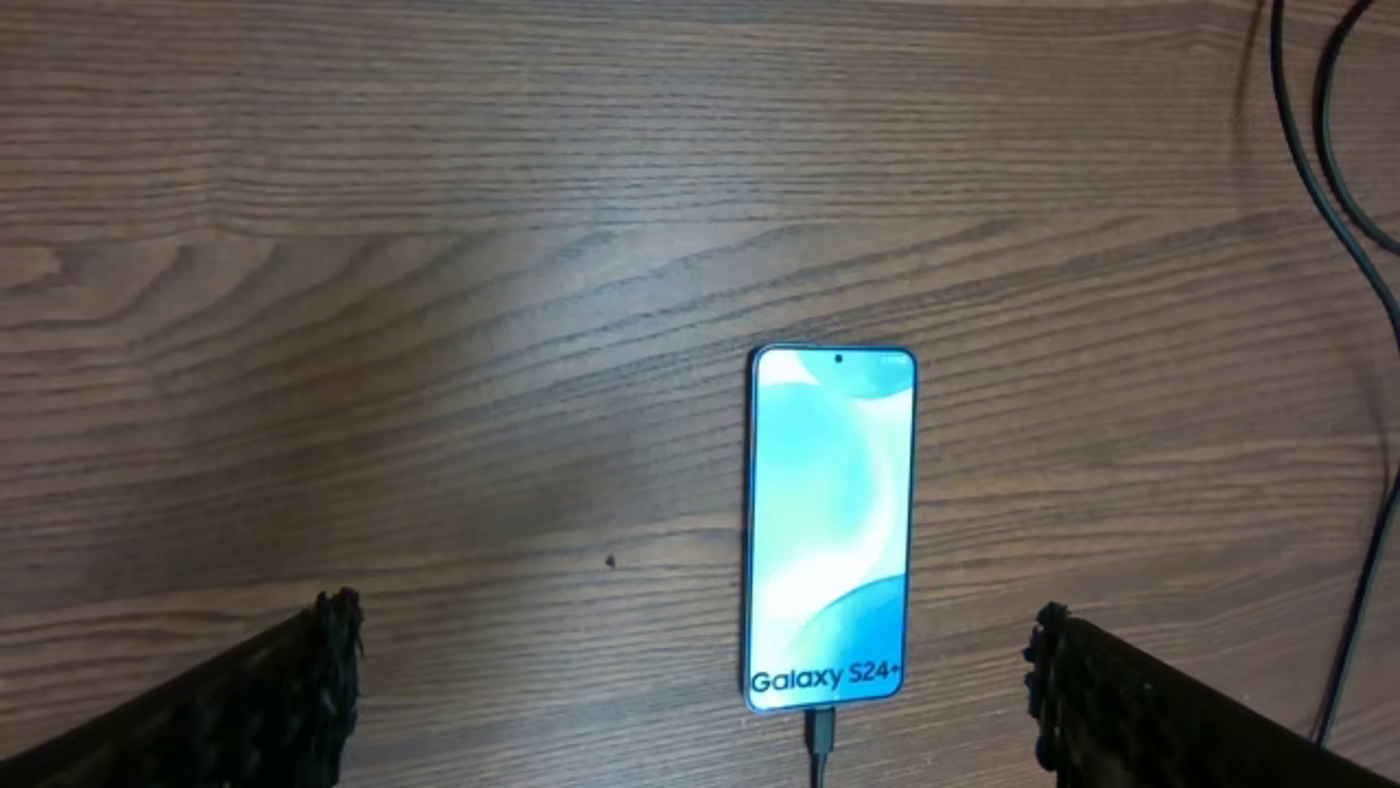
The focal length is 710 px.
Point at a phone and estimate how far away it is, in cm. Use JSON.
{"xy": [834, 395], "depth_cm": 30.2}
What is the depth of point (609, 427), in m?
0.288
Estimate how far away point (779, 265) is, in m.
0.301
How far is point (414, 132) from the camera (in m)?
0.262
